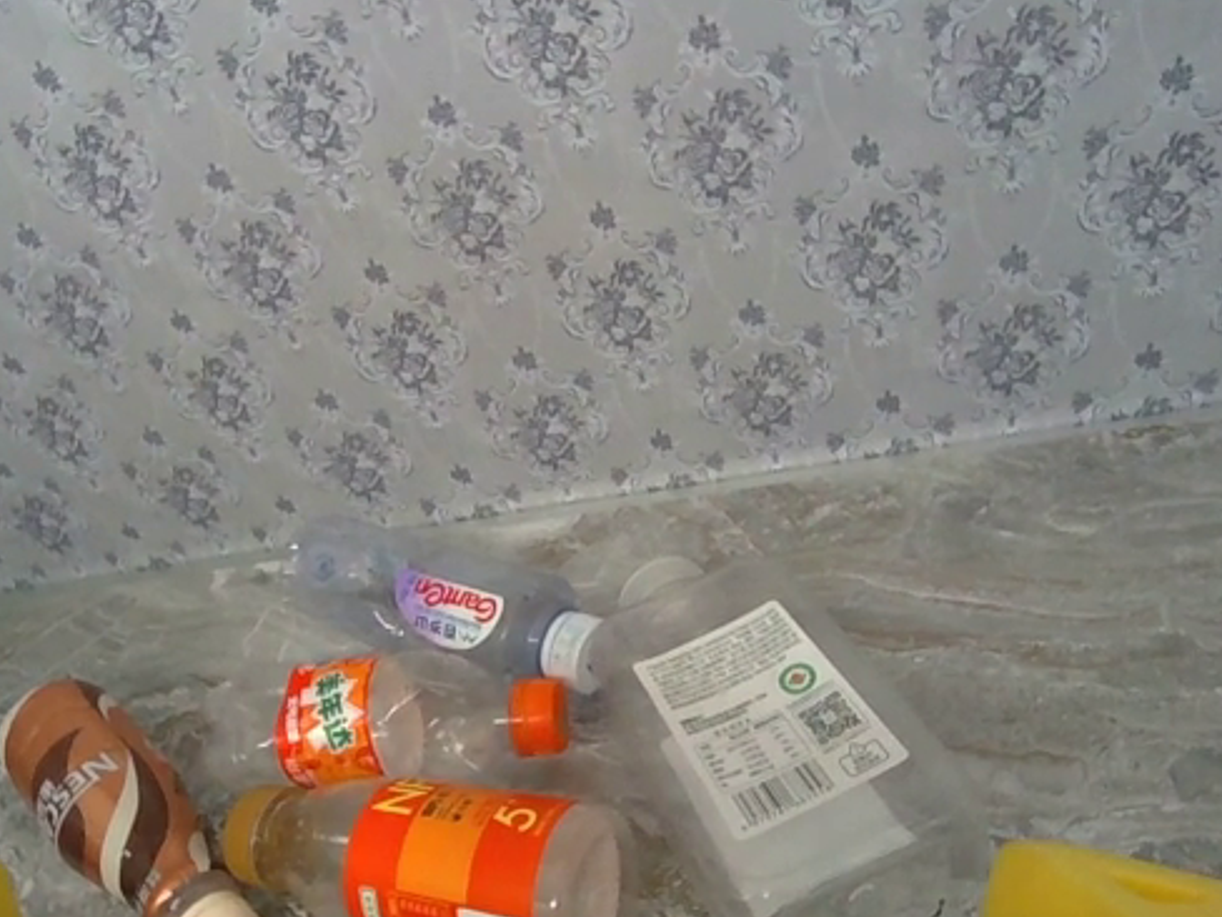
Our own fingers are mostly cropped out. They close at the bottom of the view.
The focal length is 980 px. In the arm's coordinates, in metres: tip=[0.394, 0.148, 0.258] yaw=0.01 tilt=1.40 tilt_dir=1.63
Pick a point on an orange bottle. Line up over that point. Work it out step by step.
Orange bottle: pixel (464, 875)
Where the gripper would land: below the picture
Gap right in the picture ~ -0.069 m
Gap up in the picture ~ 0.133 m
Picture right, in the arm's axes = (cos(yaw), sin(yaw)) = (cos(0.01), sin(0.01)) = (1.000, 0.010)
Picture up, in the arm's axes = (-sin(yaw), cos(yaw)) = (-0.010, 1.000)
Move = gap right * picture right + gap up * picture up = -0.069 * (1.000, 0.010) + 0.133 * (-0.010, 1.000) = (-0.070, 0.132) m
Goal = tip + move = (0.394, 0.148) + (-0.070, 0.132) = (0.324, 0.280) m
Distance to move = sqrt((-0.070)**2 + 0.132**2) = 0.149 m
Lined up before moving (within 0.02 m)? 0.149 >= 0.02, so no
